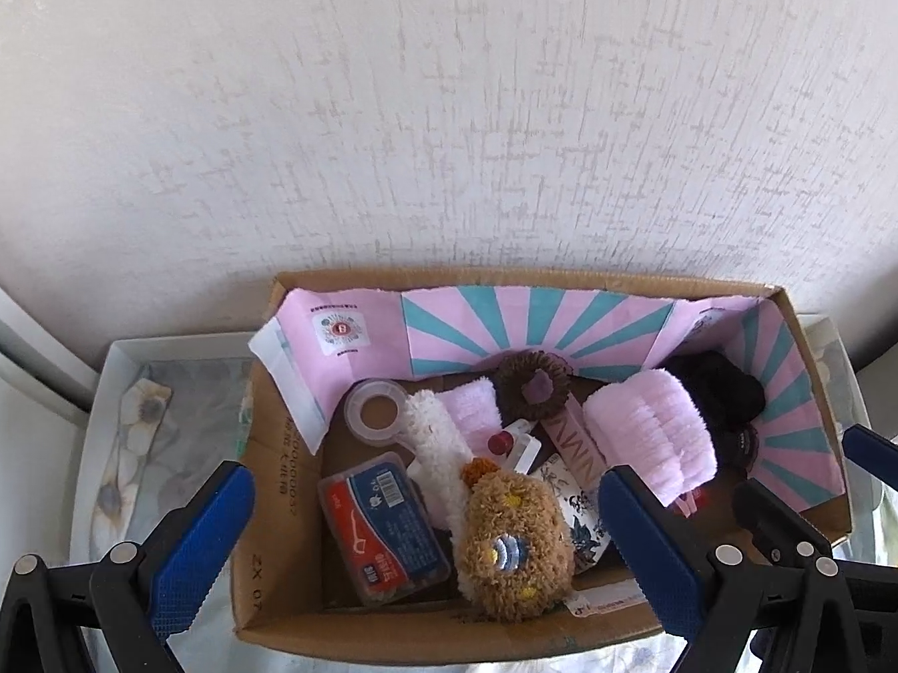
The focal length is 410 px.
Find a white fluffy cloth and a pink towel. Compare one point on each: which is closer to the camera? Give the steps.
White fluffy cloth: at (438, 449), depth ≈ 21.5 cm
Pink towel: at (651, 432), depth ≈ 19.1 cm
Depths: 19.1 < 21.5
Answer: pink towel
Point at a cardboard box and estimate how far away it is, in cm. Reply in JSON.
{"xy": [428, 636], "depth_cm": 14.4}
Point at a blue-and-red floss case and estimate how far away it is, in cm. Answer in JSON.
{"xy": [384, 529], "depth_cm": 22.1}
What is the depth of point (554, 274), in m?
0.21
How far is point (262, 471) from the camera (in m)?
0.18
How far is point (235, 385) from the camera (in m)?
0.30
